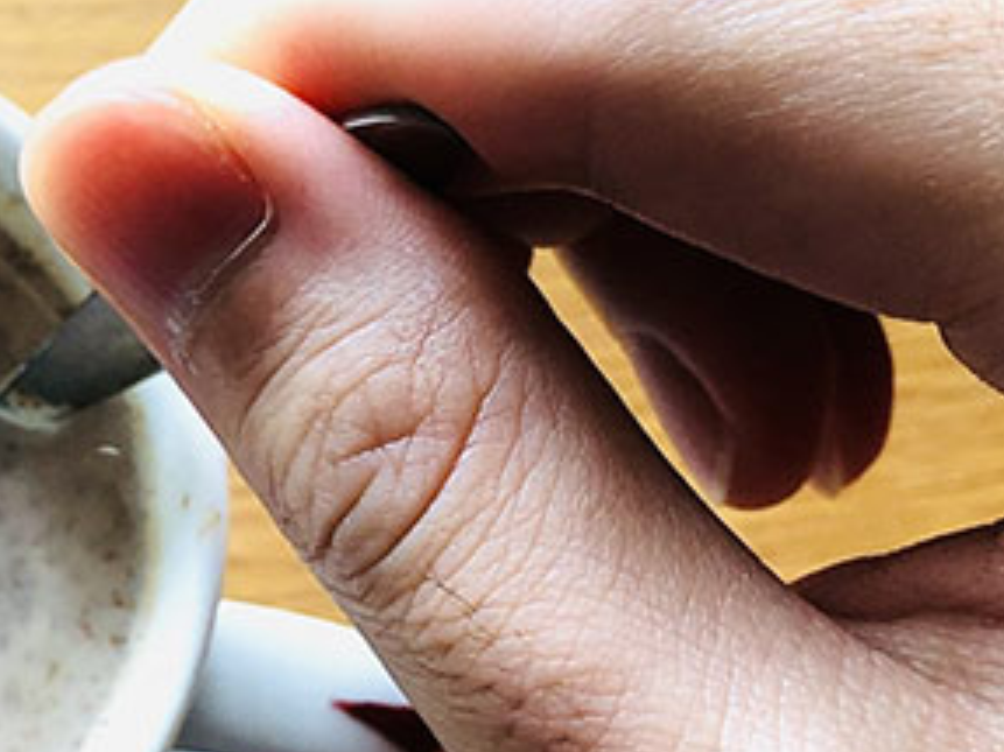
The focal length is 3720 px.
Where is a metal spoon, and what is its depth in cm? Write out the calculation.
Pixel: (117, 348)
Edges: (1, 414), (446, 127)
Apparent size = sqrt((446 - 1)^2 + (414 - 127)^2) = 530 px
True size: about 3.9 cm
Depth = focal length * true size / apparent size = 3720 * 3.9 / 530 = 27.4 cm
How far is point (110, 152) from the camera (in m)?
0.243
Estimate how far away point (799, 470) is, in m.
0.302
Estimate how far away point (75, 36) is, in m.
0.310
